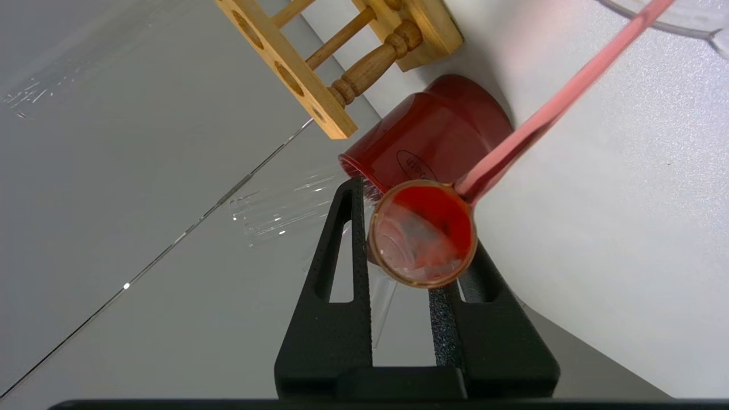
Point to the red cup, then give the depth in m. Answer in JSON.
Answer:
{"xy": [438, 137], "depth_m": 0.214}

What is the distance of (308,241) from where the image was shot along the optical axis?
1.426 ft

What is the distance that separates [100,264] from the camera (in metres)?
0.38

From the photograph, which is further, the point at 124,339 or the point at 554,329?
the point at 554,329

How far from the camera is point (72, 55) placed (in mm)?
332

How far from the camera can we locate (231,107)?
378mm

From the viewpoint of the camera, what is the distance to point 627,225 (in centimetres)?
21.2

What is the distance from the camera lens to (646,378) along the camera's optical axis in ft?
1.21

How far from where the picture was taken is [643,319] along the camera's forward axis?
28.1 centimetres

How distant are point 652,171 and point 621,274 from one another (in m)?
0.12

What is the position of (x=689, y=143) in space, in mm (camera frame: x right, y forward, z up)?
(130, 144, 23)

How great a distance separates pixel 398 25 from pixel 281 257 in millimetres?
295

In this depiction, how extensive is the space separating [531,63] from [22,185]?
43.9 centimetres

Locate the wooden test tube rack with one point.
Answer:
(318,74)

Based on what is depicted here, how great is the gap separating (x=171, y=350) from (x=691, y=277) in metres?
0.47

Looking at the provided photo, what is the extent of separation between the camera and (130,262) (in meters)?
0.39

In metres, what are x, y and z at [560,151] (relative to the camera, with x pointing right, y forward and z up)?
(0.115, 0.212, 0.029)

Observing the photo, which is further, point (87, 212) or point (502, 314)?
point (87, 212)

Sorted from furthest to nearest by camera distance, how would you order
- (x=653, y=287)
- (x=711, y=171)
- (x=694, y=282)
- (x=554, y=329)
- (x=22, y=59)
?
(x=554, y=329)
(x=22, y=59)
(x=653, y=287)
(x=694, y=282)
(x=711, y=171)
